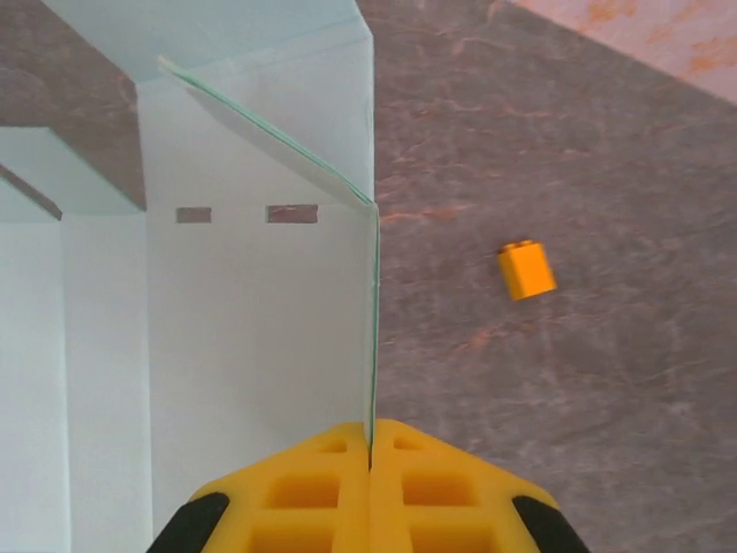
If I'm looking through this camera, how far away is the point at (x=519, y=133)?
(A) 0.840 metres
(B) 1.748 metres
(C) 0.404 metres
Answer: (C) 0.404 metres
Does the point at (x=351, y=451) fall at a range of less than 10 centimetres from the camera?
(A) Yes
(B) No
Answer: (A) Yes
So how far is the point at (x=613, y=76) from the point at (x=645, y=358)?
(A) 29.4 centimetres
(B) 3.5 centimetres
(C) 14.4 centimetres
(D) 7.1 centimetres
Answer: (A) 29.4 centimetres
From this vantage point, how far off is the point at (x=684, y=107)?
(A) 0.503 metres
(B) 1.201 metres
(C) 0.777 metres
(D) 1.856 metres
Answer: (A) 0.503 metres
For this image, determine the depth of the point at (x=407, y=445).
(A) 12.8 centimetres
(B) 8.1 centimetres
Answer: (B) 8.1 centimetres
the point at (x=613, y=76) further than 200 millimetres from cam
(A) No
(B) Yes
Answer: (B) Yes
